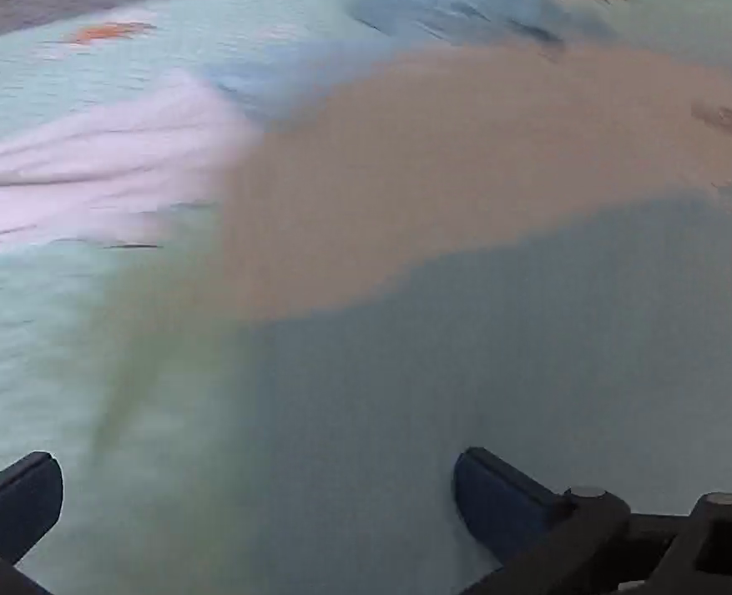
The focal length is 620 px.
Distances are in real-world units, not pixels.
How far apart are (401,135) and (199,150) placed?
12.1 centimetres

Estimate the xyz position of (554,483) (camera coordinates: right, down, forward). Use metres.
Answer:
(0.054, 0.051, 0.163)

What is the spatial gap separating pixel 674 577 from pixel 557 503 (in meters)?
0.036

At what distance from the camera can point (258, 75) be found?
18.41 inches

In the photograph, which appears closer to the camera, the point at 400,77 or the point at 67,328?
the point at 67,328

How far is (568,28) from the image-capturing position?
0.537 m

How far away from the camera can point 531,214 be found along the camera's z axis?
274 millimetres

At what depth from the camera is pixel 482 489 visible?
132 mm

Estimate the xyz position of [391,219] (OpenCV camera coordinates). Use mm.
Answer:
(12, -35, 277)

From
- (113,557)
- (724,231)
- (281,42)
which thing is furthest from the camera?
(281,42)

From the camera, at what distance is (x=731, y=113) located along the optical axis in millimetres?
374

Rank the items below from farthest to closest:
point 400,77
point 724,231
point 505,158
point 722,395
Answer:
point 400,77 > point 505,158 > point 724,231 > point 722,395

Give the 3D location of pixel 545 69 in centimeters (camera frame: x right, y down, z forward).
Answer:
(13.7, -16.6, 42.6)

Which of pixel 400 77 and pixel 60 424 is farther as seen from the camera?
pixel 400 77

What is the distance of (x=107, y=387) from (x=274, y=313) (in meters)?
0.068

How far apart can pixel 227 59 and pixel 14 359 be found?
0.381m

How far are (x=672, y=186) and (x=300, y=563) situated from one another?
256 millimetres

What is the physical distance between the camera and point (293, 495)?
16.8 centimetres

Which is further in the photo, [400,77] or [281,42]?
[281,42]

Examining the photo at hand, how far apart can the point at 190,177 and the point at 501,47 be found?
28.5 cm

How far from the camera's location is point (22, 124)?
451mm

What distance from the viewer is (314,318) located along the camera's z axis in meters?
0.226

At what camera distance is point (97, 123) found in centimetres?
42.4
